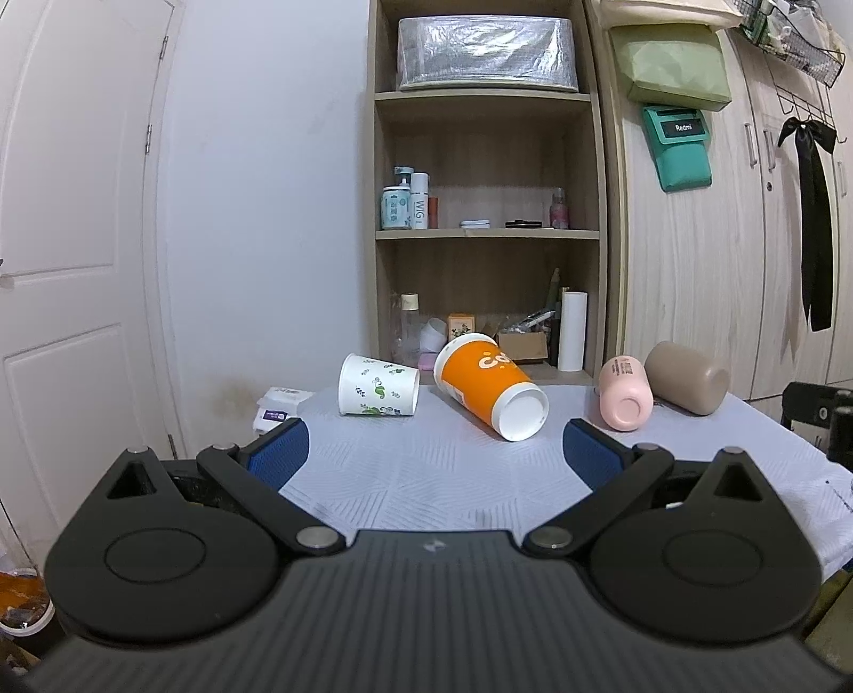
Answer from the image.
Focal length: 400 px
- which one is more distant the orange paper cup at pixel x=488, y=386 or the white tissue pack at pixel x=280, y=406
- The white tissue pack is deeper.
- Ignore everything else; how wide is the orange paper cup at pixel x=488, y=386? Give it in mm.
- I'd say 73 millimeters.
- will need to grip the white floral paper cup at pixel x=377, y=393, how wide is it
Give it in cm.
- Probably around 6.3 centimeters.
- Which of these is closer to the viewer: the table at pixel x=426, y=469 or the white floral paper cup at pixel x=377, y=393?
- Should be the table.
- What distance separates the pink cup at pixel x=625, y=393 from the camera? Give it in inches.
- Close to 15.1 inches.
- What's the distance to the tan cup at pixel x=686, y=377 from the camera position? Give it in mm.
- The depth is 418 millimeters.
